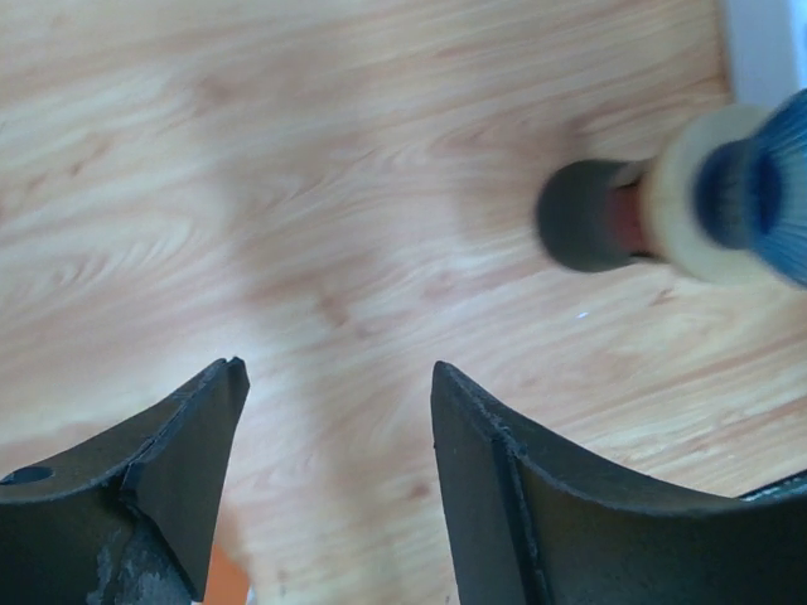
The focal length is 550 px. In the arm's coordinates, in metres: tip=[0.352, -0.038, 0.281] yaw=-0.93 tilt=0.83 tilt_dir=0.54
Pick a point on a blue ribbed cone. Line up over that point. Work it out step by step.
Blue ribbed cone: at (793, 183)
Where the gripper would land: (294, 306)
Gap right in the image ≈ 0.207 m
Gap up in the image ≈ 0.069 m
Image right, in the arm's axes = (cos(yaw), sin(yaw)) = (cos(-0.93), sin(-0.93)) = (0.598, -0.802)
Image up, in the arm's axes = (-sin(yaw), cos(yaw)) = (0.802, 0.598)
Move = gap right × image right + gap up × image up = 0.207 × (0.598, -0.802) + 0.069 × (0.802, 0.598) = (0.179, -0.125) m
Goal = tip + move = (0.352, -0.038) + (0.179, -0.125) = (0.531, -0.163) m
Length of the move = √(0.179² + (-0.125)²) = 0.218 m
Lined up to begin with (within 0.02 m)? 0.218 ≥ 0.02, so no
